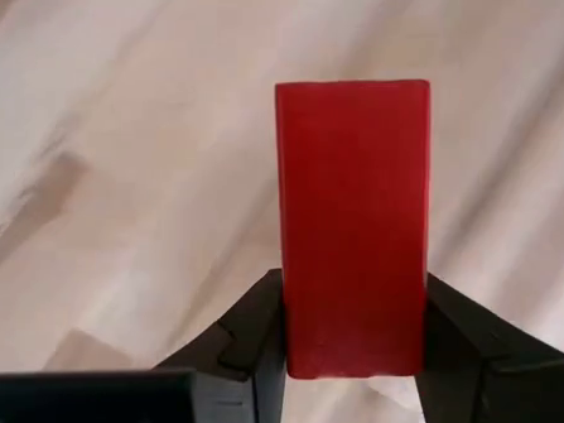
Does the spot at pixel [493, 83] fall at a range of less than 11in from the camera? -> yes
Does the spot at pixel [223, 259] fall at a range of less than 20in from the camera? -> yes
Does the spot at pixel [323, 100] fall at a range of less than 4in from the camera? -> yes
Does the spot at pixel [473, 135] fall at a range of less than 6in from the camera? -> no
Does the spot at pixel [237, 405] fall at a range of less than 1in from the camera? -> no
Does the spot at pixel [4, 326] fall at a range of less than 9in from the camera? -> yes
